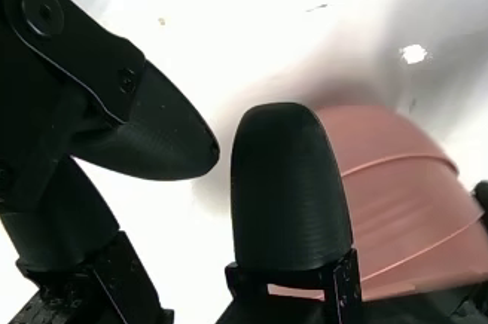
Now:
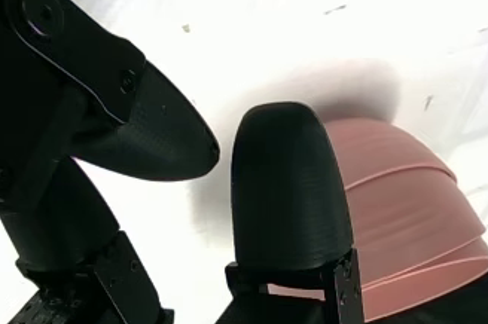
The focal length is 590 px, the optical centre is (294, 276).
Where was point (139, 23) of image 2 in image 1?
[111, 12]
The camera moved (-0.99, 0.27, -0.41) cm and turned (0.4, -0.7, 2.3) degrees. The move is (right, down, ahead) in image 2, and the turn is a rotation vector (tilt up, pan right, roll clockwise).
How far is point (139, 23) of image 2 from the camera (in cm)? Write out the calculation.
Match in image 1: (111, 12)
Lens distortion: small
Without the rotation = (111, 12) rotated by (-0.4, 0.7, -2.3) degrees = (109, 25)
Parallax in x = 109 - 139 = -30 px
Pixels from centre = 109 - 294 = -185 px
Depth = (focal length · move right - pixels from centre · move ahead) / parallax = (590 · (-0.99) - (-185) · (-0.41)) / (-30) = (-584.1 - 75.85) / (-30) = -659.95 / (-30) = 22.0 cm
